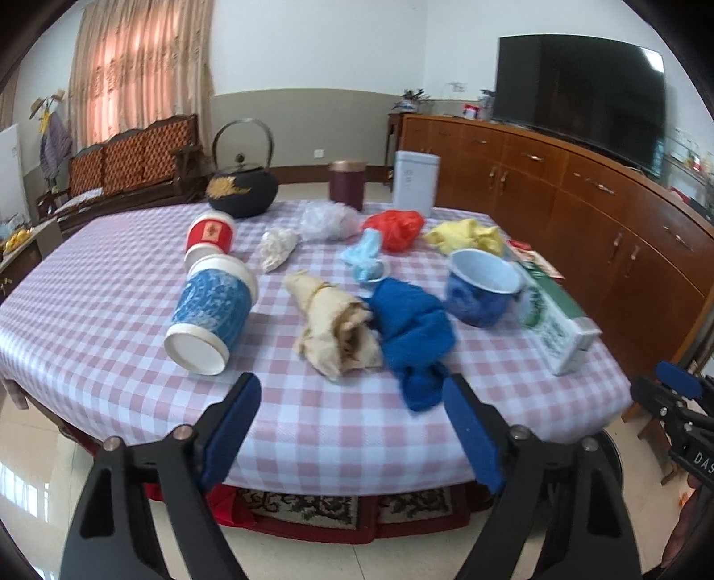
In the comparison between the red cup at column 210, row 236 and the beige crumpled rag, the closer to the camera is the beige crumpled rag.
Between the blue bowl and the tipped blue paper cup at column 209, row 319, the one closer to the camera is the tipped blue paper cup.
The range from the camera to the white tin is 47.0 cm.
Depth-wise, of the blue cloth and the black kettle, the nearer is the blue cloth.
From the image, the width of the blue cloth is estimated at 5.5 cm.
